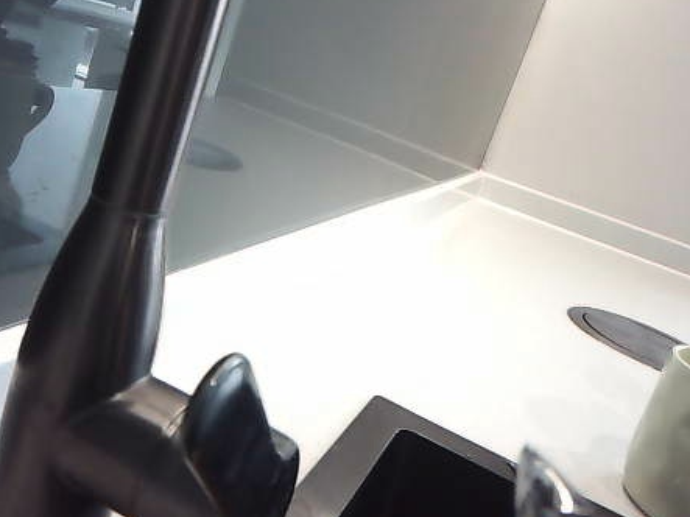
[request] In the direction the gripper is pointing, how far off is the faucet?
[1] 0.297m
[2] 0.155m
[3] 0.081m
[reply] [3] 0.081m
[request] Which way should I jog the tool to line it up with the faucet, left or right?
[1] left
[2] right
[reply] [1] left
